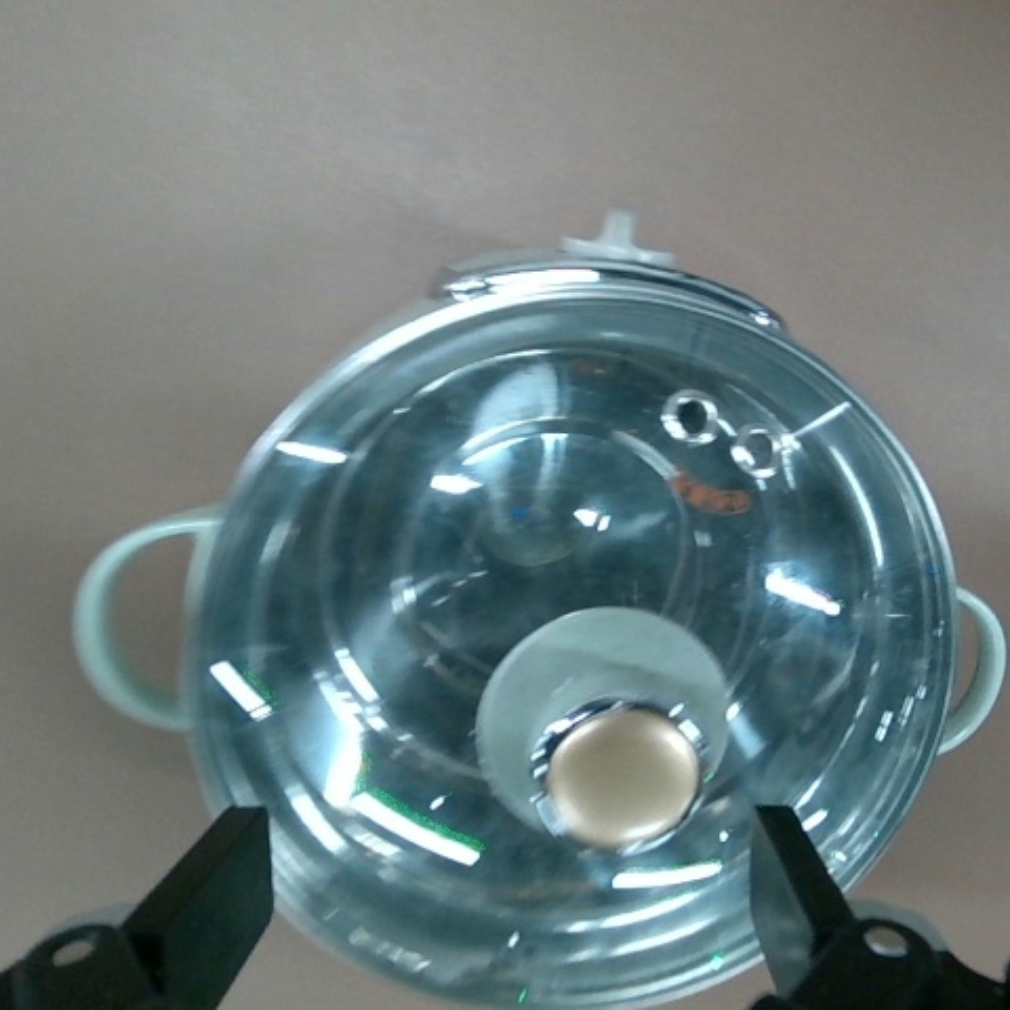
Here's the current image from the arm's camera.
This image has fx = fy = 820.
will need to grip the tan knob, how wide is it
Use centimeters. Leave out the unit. 3.7
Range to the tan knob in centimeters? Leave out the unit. 19.4
